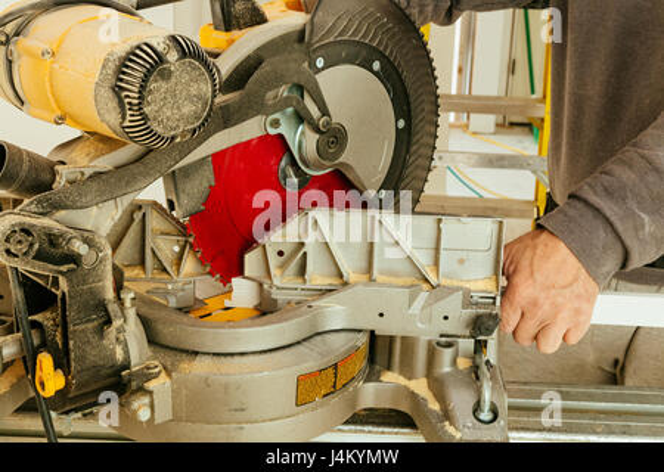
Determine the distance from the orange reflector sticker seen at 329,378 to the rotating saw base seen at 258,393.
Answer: ~3.0 inches.
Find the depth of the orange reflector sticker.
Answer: ~40.4 inches.
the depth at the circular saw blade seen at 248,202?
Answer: ~43.1 inches.
